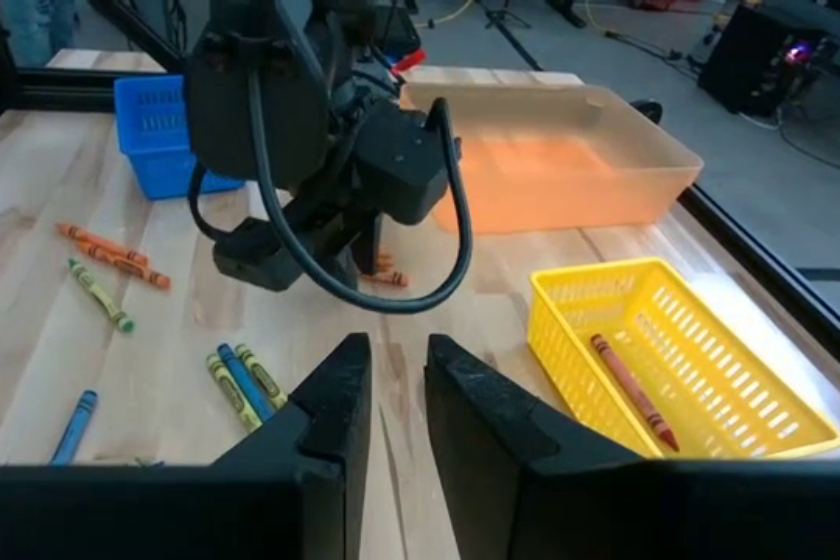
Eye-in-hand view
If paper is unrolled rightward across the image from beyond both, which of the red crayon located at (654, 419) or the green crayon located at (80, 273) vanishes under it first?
The green crayon
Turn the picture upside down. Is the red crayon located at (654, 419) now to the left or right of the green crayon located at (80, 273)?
Left
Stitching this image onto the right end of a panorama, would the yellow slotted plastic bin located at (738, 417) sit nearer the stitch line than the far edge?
No
